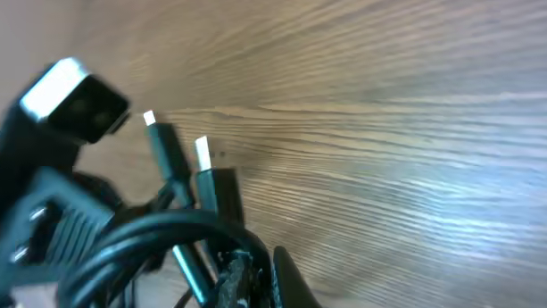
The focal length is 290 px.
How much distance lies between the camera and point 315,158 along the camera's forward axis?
0.28 m

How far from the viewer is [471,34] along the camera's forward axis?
0.729ft

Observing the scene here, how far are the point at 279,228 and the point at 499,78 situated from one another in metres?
0.21

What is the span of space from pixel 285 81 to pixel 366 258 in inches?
7.75

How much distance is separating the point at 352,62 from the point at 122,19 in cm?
62.3

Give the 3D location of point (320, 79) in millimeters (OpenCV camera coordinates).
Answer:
(48, -75, 294)

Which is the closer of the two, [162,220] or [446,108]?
[162,220]

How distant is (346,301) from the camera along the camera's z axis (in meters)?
0.23

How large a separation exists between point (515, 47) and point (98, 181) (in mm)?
300

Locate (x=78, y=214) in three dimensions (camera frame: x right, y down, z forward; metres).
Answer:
(-0.103, 0.032, 0.151)

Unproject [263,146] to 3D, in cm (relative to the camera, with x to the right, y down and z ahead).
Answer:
(-1.1, -0.8, 31.6)

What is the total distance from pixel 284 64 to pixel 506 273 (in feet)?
0.87

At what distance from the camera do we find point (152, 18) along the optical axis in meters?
0.57

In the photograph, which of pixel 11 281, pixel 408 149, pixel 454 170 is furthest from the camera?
pixel 408 149

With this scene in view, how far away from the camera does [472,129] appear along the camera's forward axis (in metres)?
0.21

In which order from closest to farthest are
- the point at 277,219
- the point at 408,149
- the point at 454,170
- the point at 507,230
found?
the point at 507,230
the point at 454,170
the point at 408,149
the point at 277,219

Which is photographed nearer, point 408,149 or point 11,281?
point 11,281

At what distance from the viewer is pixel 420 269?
0.20 meters

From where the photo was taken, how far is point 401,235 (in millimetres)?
216

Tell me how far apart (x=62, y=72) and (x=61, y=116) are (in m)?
0.03

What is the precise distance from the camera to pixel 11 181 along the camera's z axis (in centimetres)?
14.6

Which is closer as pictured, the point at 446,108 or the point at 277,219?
the point at 446,108

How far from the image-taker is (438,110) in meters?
0.22
